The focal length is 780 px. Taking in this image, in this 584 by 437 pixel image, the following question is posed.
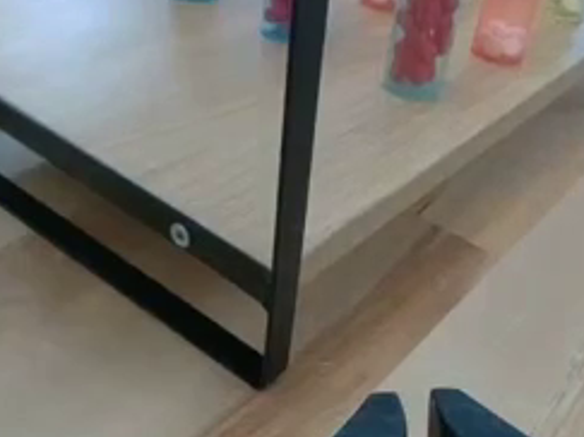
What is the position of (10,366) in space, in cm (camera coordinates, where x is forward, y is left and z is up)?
(22.3, 7.9, -4.2)

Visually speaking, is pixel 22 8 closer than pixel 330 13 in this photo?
Yes

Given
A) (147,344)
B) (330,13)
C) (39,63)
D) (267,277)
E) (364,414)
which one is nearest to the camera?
(364,414)

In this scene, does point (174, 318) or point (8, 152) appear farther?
point (8, 152)

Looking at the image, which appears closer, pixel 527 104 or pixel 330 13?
pixel 527 104

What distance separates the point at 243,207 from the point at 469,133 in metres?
0.09

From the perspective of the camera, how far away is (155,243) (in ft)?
0.89

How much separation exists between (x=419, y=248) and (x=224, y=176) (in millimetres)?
92

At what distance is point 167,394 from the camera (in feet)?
0.72

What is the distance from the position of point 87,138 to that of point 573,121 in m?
0.25

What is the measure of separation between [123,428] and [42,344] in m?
0.04

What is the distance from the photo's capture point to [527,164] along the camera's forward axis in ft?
1.14

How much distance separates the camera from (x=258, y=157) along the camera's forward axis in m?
0.24

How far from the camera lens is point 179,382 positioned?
0.22m

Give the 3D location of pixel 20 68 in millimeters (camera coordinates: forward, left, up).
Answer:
(269, 89, 49)

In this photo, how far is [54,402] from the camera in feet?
0.70

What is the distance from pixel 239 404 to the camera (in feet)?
0.72

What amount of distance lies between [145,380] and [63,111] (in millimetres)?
88

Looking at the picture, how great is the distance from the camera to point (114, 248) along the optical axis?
26.9 centimetres

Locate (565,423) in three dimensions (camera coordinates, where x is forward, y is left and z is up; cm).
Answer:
(22.7, -8.3, -6.2)

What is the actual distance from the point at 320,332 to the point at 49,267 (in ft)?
0.30

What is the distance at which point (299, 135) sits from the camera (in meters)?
0.17

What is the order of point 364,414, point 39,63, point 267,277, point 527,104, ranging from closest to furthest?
point 364,414 < point 267,277 < point 39,63 < point 527,104
